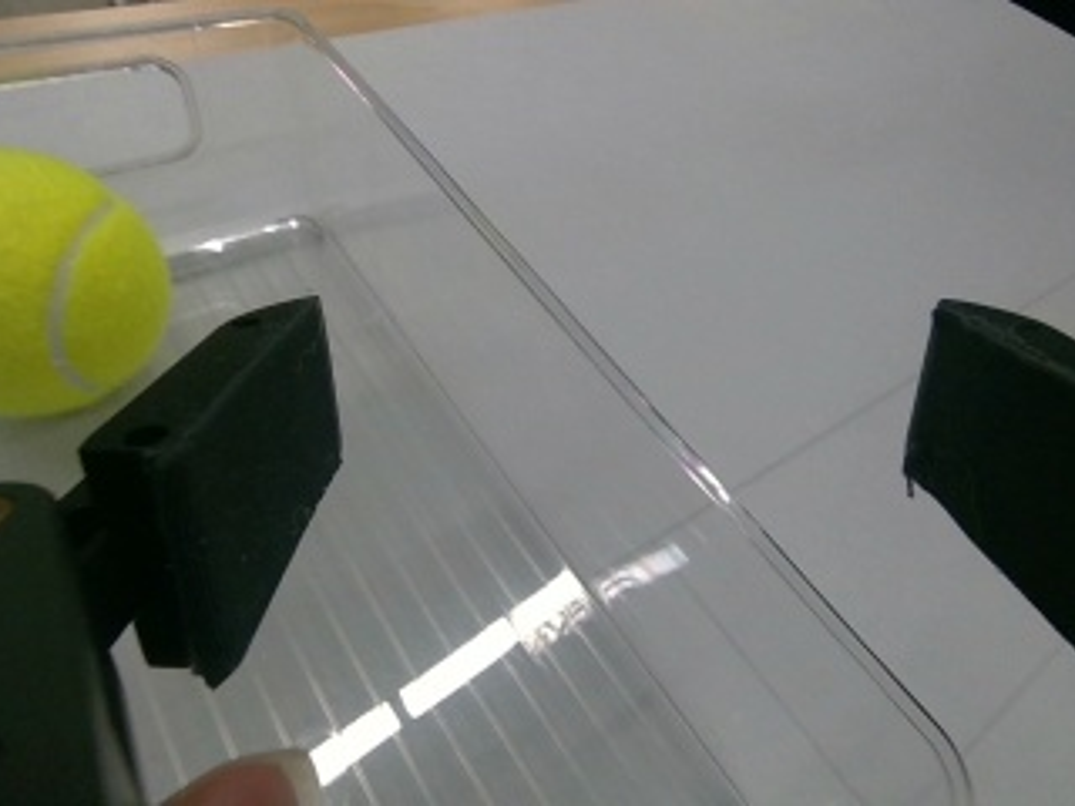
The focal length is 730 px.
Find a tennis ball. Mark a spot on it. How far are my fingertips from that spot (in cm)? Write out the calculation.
Where the fingertips would meet: at (610, 371), depth: about 10.8 cm
Tennis ball: at (15, 263), depth: about 16.2 cm
Forward = object depth - fingertip depth = 16.2 - 10.8 = 5.4 cm
Right of the fingertips: about -13.1 cm
Down from the fingertips: about -2.7 cm
Distance = sqrt(forward^2 + right^2 + down^2) = sqrt(5.4^2 + (-13.1)^2 + (-2.7)^2) = 14.4 cm
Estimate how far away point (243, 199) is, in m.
0.271
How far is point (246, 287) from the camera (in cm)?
24.5
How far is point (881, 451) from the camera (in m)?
0.249
